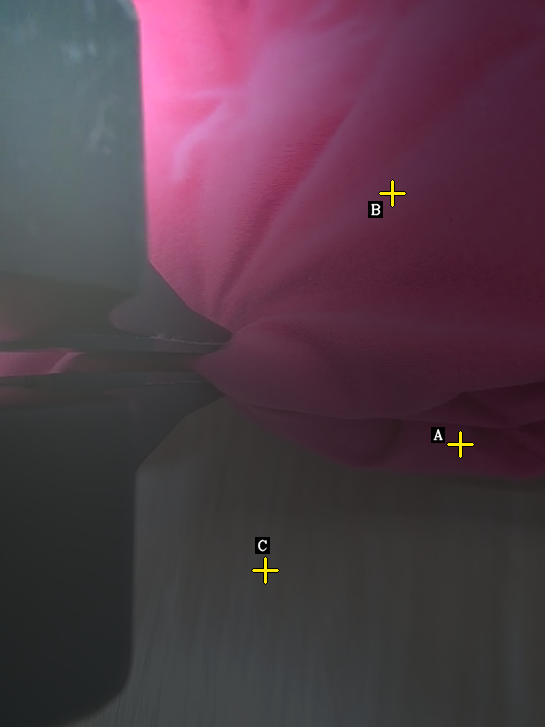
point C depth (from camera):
0.135 m
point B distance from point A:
0.075 m
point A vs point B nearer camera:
point A
